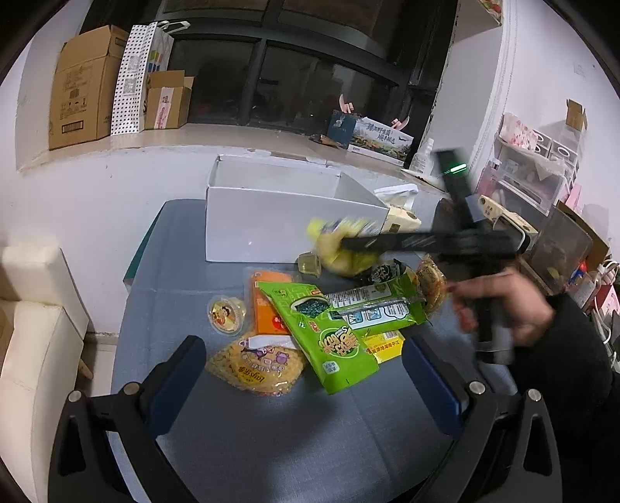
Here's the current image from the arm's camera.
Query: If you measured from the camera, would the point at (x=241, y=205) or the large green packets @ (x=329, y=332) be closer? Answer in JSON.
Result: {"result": "large green packets @ (x=329, y=332)"}
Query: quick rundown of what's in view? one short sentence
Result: A blue-grey table with snack packets and an open white box, a hand holding a blurry black device, and cardboard boxes on the windowsill.
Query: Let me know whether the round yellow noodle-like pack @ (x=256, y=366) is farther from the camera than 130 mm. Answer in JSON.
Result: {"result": true}
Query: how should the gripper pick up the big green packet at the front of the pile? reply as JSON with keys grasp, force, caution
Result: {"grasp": "pinch across the middle of the packet", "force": "gentle", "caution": "it overlaps other packets, so lift slowly to avoid dragging them"}
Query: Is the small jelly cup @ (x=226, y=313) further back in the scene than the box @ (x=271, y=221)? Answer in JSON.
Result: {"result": false}
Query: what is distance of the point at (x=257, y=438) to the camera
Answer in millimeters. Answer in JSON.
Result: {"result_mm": 170}
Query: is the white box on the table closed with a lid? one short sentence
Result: No, its top is open.
